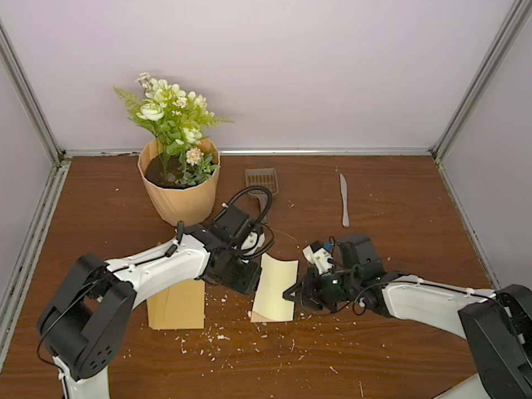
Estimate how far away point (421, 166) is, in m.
1.222
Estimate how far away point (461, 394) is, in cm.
56.9
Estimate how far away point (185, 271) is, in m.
0.622
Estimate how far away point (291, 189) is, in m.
1.129
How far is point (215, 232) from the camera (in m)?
0.741
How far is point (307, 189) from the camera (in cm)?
113.4
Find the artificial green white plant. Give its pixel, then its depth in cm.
(179, 125), 87.8 cm
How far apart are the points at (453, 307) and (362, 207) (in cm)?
59.9
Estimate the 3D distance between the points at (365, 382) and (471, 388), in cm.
30.7
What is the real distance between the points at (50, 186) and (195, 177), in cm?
51.9
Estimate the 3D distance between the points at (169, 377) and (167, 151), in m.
0.496
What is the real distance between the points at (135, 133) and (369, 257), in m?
0.558
